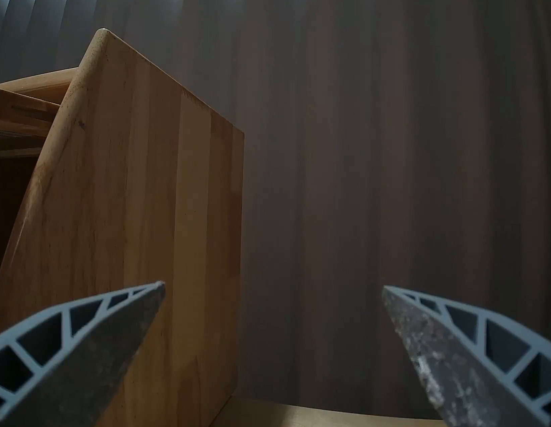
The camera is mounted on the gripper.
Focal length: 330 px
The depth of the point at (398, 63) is 36 in.
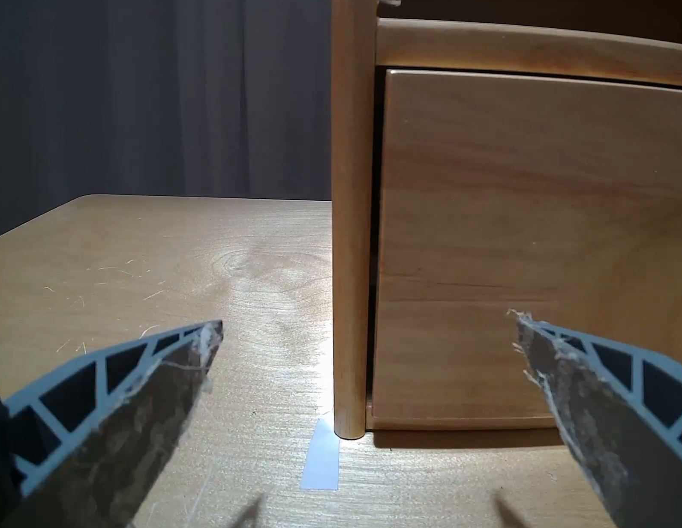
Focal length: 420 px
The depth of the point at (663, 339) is 6 in.
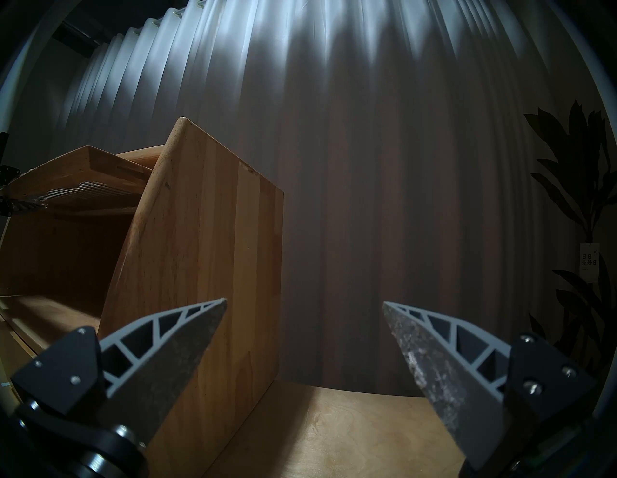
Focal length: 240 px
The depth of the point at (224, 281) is 11 in.
